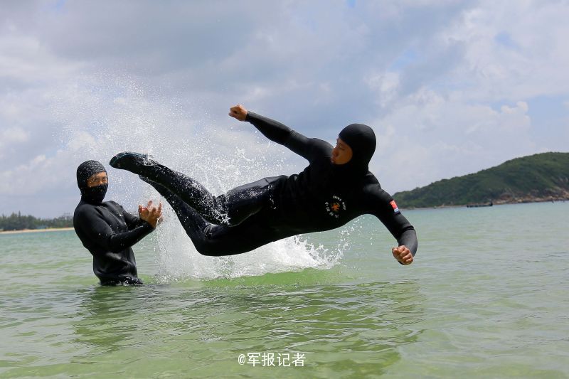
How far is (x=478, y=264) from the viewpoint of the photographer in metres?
10.6

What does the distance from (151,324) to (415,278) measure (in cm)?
493

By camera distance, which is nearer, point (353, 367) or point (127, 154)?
point (353, 367)

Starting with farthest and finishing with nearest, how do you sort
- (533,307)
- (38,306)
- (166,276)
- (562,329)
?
(166,276)
(38,306)
(533,307)
(562,329)

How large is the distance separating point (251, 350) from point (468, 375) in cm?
178

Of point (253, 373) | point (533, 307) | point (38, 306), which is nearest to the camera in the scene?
point (253, 373)

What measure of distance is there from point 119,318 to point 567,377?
4.67 m

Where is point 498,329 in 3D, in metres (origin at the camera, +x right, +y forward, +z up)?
(2.06, 4.98, -1.35)

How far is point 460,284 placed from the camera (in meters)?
7.97

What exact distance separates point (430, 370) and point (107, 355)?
8.93 ft

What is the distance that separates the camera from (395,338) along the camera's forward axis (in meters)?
4.71

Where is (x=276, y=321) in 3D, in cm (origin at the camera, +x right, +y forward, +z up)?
(-9, 562, -144)

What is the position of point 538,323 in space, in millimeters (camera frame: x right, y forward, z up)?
(2556, 5195, -1344)

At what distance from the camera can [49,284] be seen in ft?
34.5

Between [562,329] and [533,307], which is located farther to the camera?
[533,307]

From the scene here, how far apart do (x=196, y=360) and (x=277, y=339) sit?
0.88m

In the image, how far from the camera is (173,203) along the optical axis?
25.4 feet

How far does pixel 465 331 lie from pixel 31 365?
3.91 meters

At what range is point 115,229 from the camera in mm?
8055

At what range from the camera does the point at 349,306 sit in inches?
251

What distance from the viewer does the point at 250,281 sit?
383 inches

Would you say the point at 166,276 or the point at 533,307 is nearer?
the point at 533,307

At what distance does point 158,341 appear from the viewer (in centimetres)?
491
